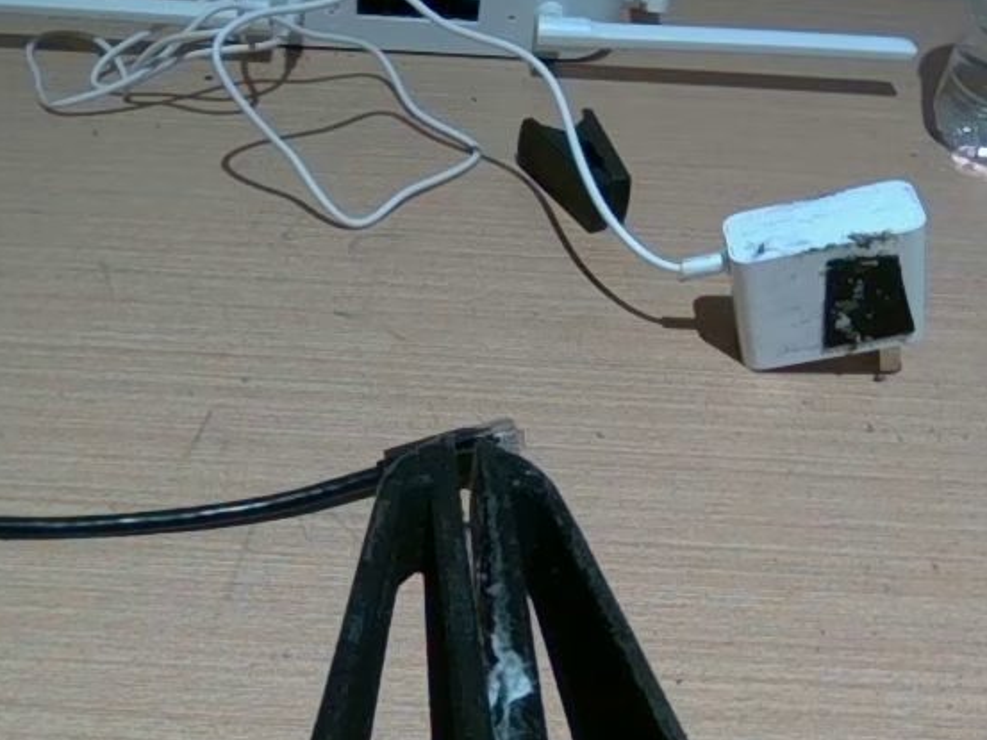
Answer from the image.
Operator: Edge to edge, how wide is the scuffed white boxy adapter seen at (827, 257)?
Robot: 0.059 m
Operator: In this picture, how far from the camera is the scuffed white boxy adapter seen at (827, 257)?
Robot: 0.373 m
